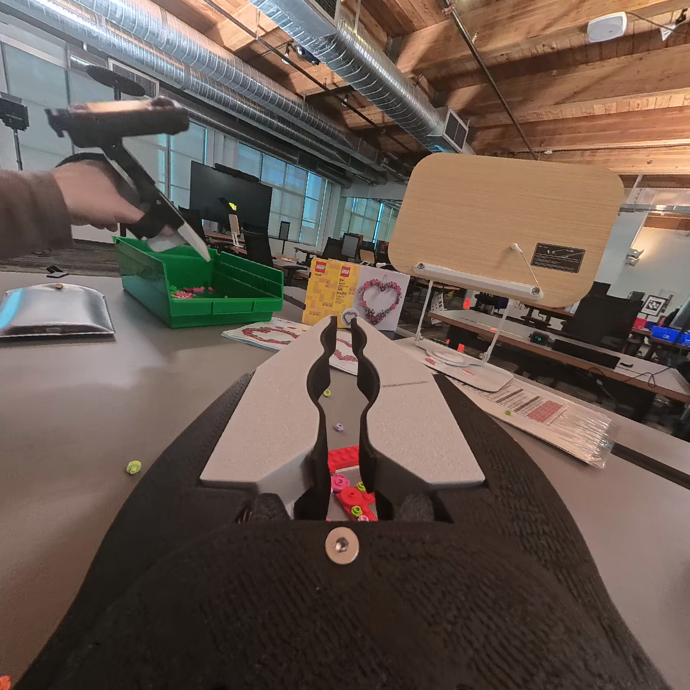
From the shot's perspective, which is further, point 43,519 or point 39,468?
point 39,468

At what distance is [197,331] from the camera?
46.3 cm

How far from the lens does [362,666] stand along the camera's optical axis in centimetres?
3.8

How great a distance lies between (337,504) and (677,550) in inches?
10.91

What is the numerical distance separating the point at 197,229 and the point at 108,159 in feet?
10.612

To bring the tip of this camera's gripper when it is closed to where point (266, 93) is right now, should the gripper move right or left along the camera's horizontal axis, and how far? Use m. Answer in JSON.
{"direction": "left", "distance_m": 1.181}

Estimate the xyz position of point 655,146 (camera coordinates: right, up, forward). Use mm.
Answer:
(4811, 3075, 4483)

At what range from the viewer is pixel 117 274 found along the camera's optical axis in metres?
4.000

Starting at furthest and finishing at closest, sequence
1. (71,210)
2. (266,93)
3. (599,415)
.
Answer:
(266,93) > (599,415) > (71,210)

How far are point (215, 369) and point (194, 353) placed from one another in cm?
5.8

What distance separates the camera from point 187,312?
1.467ft

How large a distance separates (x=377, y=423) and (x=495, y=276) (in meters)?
0.517

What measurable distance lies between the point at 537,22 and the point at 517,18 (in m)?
0.221

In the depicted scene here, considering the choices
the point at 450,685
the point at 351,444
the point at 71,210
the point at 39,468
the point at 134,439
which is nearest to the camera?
the point at 450,685

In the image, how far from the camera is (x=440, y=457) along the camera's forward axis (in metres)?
0.069

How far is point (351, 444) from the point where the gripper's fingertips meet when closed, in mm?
164

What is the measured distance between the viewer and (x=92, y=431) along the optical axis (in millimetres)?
226

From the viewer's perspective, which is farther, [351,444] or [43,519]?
[351,444]

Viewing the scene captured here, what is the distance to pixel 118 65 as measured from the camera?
15.041 feet

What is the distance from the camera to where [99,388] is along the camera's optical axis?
0.278m

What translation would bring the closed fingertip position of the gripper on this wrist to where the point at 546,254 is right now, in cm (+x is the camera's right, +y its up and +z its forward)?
(33.6, 13.7, 33.0)

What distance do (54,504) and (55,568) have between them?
4.3 centimetres

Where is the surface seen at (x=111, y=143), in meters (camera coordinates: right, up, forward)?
(-0.256, 0.221, 0.318)

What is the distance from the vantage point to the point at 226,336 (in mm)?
464

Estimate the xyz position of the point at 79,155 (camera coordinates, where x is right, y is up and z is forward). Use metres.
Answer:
(-0.297, 0.212, 0.324)

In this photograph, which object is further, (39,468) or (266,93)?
(266,93)

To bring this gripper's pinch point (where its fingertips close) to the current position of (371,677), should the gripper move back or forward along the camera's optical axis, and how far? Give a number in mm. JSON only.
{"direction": "back", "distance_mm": 116}
